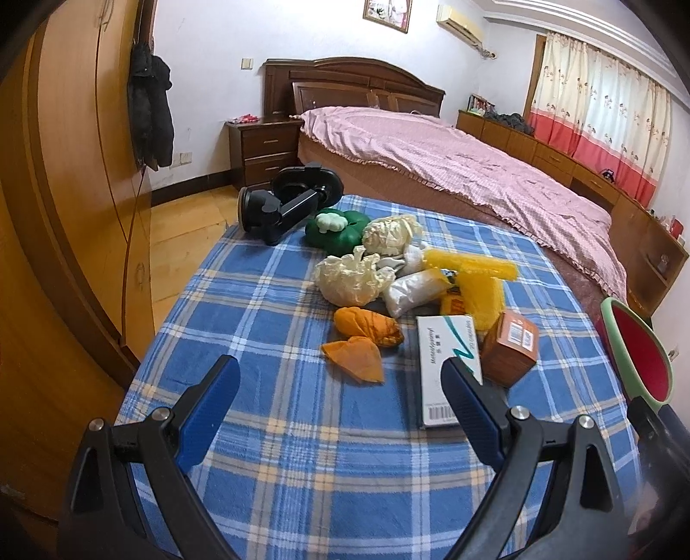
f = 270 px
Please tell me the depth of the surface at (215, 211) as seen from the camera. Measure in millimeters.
Looks like 1494 mm.
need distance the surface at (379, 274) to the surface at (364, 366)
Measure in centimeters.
approx 9.3 cm
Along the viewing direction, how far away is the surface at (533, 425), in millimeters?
The depth is 56 mm.
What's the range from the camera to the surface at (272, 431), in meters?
The surface at (272, 431) sits about 0.163 m away.
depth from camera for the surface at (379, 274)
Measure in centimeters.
About 25.5 cm.
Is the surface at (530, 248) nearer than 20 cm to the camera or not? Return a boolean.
False
